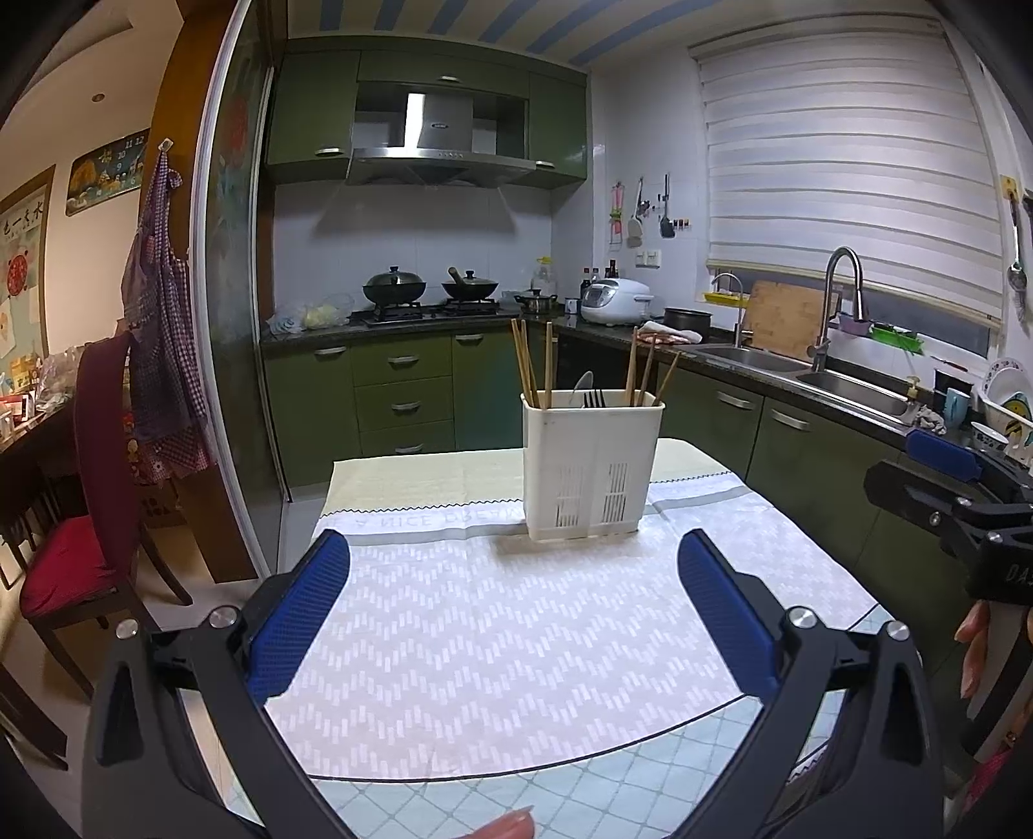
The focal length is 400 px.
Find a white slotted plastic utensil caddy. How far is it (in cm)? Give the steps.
Position in the image: (591, 468)
Edges: (523, 466), (653, 462)
Size in pixels = √((653 − 523)² + (466 − 462)²) = 130 px
Actual size ≈ 14.1 cm
Distance from the camera = focal length × actual size ÷ size in pixels = 400 × 14.1 ÷ 130 = 43.4 cm
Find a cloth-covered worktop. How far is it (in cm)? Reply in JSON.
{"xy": [491, 620], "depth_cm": 32.4}
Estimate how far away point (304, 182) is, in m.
1.70
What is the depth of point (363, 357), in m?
1.68
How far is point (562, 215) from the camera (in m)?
2.29
